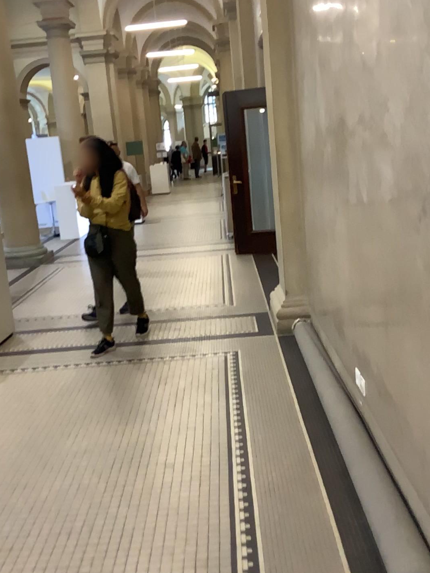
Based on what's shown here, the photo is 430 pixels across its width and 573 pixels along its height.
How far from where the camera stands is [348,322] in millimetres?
3453

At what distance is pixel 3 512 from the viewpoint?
2.89 m

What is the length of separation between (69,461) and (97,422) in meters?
0.46

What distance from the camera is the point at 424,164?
185 centimetres

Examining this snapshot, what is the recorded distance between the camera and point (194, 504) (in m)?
2.83

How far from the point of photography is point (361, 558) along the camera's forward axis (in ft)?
7.79

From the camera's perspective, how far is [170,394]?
160 inches

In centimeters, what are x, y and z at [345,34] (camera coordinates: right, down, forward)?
(58, -111, 280)

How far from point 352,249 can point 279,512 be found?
1.28m

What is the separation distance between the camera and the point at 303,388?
399cm

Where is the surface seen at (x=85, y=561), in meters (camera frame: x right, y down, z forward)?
(-0.50, 1.06, 2.51)

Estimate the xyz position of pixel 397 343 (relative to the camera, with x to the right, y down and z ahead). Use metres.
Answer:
(0.68, 0.21, 2.43)

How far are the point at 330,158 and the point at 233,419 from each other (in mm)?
1562

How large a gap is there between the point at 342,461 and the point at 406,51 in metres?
1.84

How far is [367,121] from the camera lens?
2576mm

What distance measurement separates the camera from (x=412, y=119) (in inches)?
77.0
